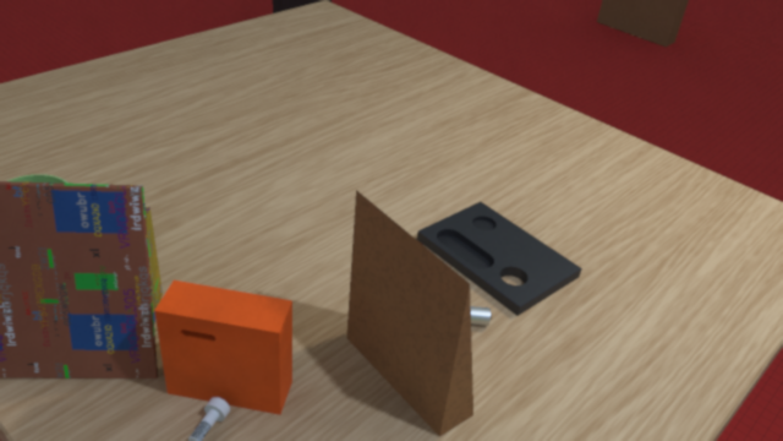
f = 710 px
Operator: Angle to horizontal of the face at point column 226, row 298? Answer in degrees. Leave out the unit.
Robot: 0
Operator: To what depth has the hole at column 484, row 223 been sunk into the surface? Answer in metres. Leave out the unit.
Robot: 0.004
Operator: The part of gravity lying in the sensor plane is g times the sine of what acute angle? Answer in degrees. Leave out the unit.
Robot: 54
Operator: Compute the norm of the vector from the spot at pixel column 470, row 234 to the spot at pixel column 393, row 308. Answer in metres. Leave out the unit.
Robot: 0.193
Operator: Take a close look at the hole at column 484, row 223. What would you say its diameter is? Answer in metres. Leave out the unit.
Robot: 0.023
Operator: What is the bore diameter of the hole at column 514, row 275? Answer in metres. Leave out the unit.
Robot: 0.024
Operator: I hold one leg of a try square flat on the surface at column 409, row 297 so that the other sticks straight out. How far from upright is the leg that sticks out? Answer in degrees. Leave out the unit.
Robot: 90
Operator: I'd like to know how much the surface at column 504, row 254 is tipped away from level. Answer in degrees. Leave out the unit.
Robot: 0
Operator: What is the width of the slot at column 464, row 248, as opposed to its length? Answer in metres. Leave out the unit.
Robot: 0.025
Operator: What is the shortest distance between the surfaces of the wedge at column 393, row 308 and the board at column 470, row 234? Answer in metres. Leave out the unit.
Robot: 0.097
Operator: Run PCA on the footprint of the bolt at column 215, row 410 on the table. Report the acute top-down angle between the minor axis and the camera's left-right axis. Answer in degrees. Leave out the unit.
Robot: 17
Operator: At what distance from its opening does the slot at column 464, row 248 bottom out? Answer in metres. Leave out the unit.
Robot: 0.007
